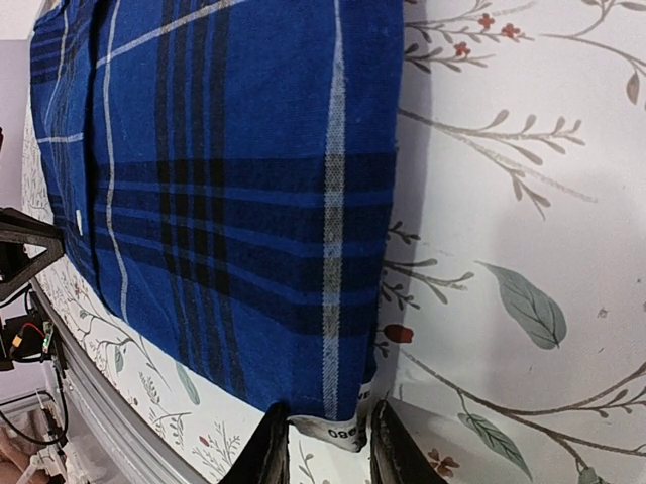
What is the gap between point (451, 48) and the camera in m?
0.071

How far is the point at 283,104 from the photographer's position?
0.072 metres

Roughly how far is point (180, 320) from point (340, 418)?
67 millimetres

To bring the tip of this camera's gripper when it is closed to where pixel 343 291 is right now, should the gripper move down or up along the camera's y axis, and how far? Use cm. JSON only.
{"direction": "up", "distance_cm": 4.2}

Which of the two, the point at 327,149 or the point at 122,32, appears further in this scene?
the point at 122,32

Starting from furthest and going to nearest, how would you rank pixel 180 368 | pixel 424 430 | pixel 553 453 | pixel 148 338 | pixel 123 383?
1. pixel 123 383
2. pixel 180 368
3. pixel 148 338
4. pixel 424 430
5. pixel 553 453

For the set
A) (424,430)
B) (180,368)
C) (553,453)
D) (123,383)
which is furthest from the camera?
(123,383)

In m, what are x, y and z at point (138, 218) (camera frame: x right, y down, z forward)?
(-0.068, -0.008, 0.114)

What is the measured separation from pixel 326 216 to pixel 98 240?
0.392 feet

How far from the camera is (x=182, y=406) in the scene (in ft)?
0.532

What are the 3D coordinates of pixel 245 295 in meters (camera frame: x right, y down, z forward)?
(-0.021, 0.015, 0.089)

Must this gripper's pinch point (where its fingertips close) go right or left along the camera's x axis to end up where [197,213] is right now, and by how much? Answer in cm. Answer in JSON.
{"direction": "left", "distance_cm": 3.9}

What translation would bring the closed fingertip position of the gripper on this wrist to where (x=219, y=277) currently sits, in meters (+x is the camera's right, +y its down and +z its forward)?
(-0.032, -0.042, 0.002)

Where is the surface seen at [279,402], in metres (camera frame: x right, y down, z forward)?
(-0.013, 0.047, 0.091)

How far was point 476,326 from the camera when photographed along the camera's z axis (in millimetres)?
76

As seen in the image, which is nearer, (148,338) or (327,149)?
(327,149)

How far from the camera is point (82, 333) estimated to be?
0.859ft

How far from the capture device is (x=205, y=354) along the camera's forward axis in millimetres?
108

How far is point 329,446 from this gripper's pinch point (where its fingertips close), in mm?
24

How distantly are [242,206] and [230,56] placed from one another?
4.0cm

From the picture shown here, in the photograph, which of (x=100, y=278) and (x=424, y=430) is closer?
(x=424, y=430)

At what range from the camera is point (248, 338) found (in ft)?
0.305

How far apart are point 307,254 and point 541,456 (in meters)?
0.083

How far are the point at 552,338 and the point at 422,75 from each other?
7.1 centimetres

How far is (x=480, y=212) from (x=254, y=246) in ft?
0.179

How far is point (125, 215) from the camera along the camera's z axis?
0.117 meters

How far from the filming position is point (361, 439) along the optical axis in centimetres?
8.6
